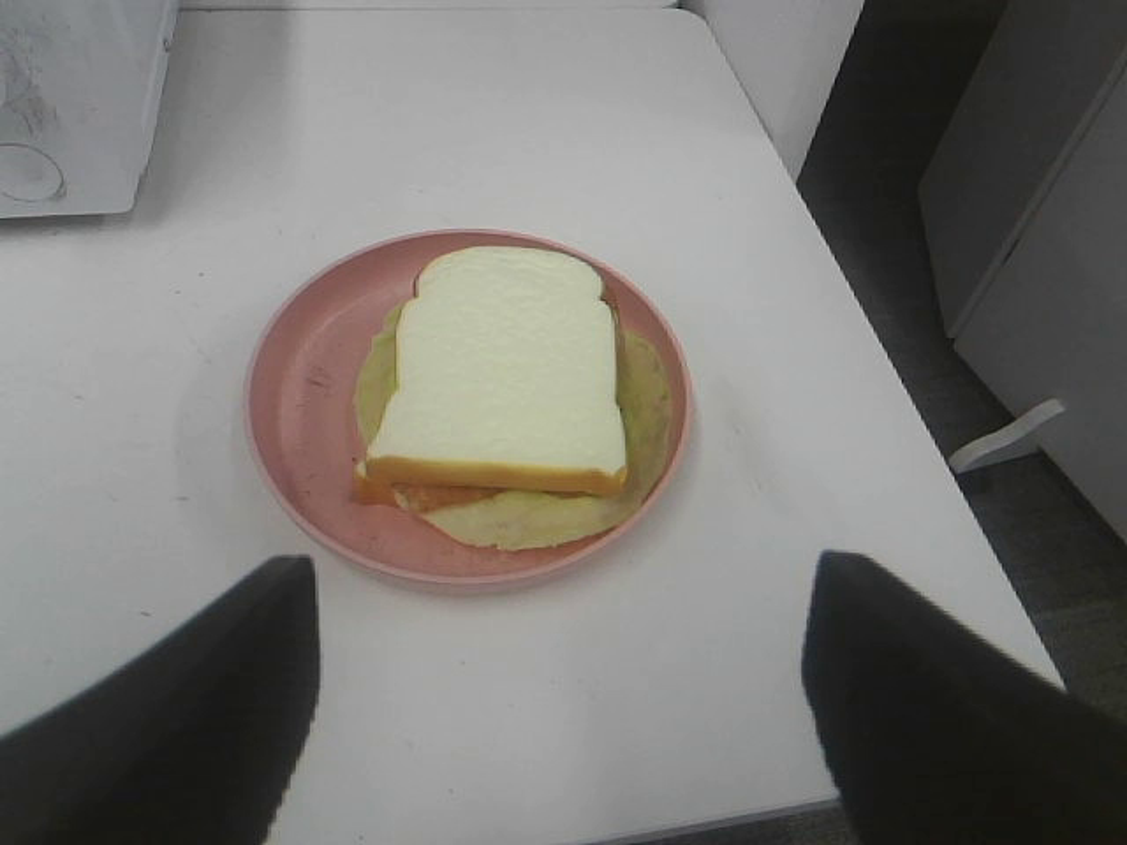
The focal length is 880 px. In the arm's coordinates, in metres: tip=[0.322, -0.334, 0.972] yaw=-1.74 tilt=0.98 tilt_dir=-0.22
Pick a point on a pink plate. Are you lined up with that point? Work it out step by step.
Pink plate: at (310, 351)
Where the gripper would land if it went straight down: below the image
Error right in the image ≈ -0.098 m
Error up in the image ≈ 0.226 m
Image right, in the arm's axes = (cos(yaw), sin(yaw)) = (cos(-1.74), sin(-1.74)) = (-0.168, -0.986)
Image up, in the arm's axes = (-sin(yaw), cos(yaw)) = (0.986, -0.168)
Move = error right · image right + error up · image up = -0.098 · (-0.168, -0.986) + 0.226 · (0.986, -0.168) = (0.239, 0.059) m
Goal = tip + move = (0.322, -0.334) + (0.239, 0.059) = (0.561, -0.275) m
Distance to move = √(0.239² + 0.059²) = 0.246 m
Lined up (within 0.02 m)? 0.246 ≥ 0.02, so no
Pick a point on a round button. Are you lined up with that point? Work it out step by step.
Round button: at (29, 171)
Where the gripper would land if it went straight down: below the image
Error right in the image ≈ -0.246 m
Error up in the image ≈ 0.309 m
Image right, in the arm's axes = (cos(yaw), sin(yaw)) = (cos(-1.74), sin(-1.74)) = (-0.168, -0.986)
Image up, in the arm's axes = (-sin(yaw), cos(yaw)) = (0.986, -0.168)
Move = error right · image right + error up · image up = -0.246 · (-0.168, -0.986) + 0.309 · (0.986, -0.168) = (0.346, 0.191) m
Goal = tip + move = (0.322, -0.334) + (0.346, 0.191) = (0.668, -0.143) m
Distance to move = √(0.346² + 0.191²) = 0.395 m
Lined up (within 0.02 m)? 0.395 ≥ 0.02, so no
